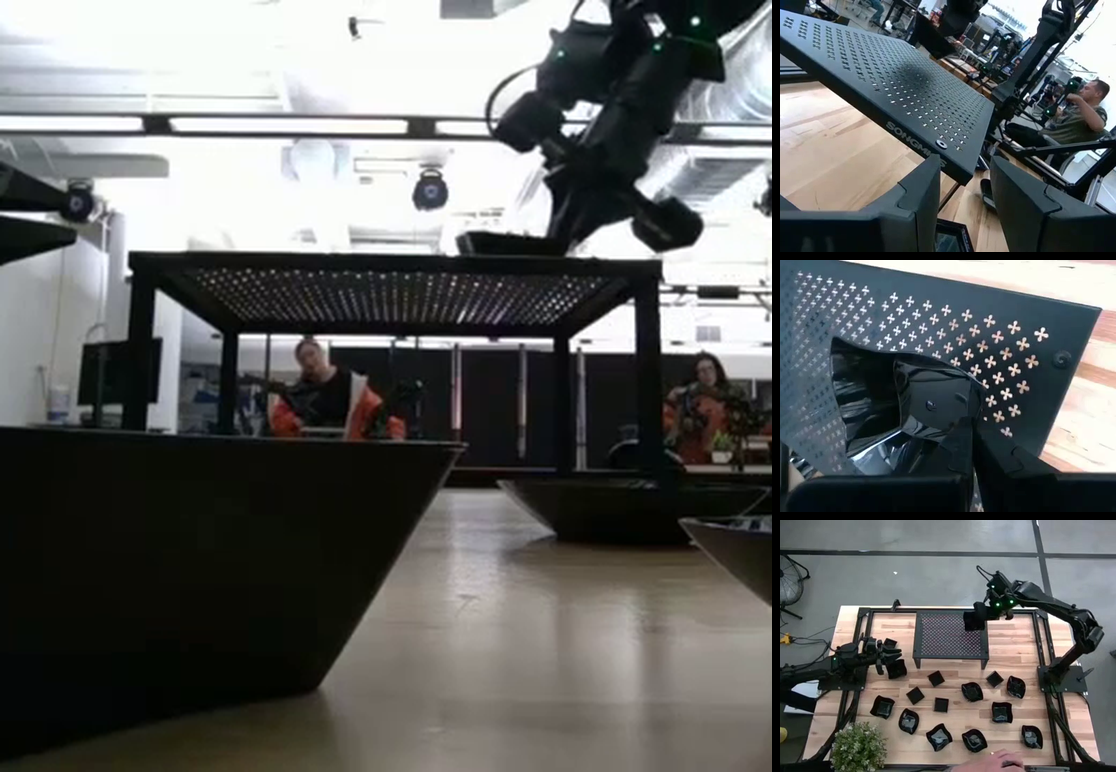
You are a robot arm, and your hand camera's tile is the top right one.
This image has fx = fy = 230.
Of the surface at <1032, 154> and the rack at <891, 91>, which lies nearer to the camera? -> The rack at <891, 91>.
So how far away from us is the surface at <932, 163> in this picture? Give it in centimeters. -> 9.4cm.
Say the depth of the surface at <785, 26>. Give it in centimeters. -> 18.9cm.
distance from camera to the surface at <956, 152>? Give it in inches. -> 6.6in.
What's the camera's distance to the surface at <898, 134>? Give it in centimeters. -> 16.0cm.
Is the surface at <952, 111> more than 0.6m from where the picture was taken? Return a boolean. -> False
